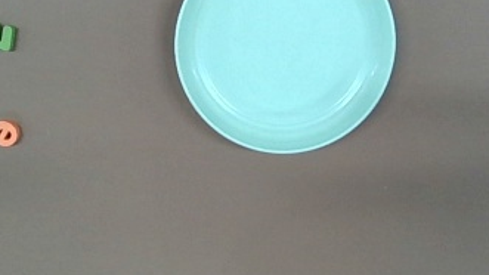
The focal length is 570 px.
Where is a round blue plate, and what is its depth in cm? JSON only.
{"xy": [285, 28], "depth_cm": 53.0}
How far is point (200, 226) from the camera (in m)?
0.583
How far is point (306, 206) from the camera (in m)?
0.579
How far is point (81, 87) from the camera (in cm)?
54.4
